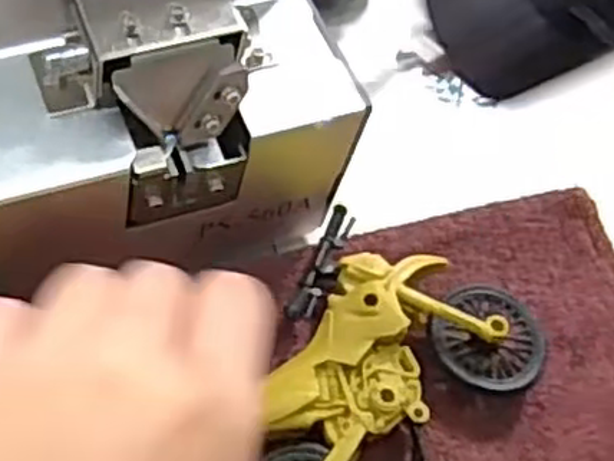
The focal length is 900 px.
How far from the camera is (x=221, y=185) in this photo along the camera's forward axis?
276mm

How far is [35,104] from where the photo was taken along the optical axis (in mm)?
257

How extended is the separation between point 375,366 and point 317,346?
0.062ft

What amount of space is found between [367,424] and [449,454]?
0.033 meters

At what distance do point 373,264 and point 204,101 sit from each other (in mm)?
90

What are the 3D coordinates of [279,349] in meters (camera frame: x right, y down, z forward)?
(-0.011, 0.040, 0.316)

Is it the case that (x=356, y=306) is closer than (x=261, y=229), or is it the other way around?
(x=356, y=306)

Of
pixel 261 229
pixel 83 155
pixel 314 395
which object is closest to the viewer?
pixel 83 155

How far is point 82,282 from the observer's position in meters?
0.229

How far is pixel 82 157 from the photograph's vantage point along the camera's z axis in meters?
0.253

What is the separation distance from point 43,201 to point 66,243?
0.016 meters

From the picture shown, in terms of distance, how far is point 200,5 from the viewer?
25.8 centimetres

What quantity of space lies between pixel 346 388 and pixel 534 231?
10.8 centimetres

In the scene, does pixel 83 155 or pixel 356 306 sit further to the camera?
pixel 356 306

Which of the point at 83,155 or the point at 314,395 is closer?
the point at 83,155

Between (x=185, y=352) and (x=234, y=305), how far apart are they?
2.3 centimetres

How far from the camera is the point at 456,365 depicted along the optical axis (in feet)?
1.035

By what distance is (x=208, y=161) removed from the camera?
0.890ft

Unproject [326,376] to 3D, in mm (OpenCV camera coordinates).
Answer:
(5, 46, 299)

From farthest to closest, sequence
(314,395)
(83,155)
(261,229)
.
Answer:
(261,229), (314,395), (83,155)

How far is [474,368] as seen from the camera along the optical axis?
1.048 feet

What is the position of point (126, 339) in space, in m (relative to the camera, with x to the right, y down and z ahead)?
(-0.041, 0.025, 0.206)

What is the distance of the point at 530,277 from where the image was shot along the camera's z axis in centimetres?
35.6
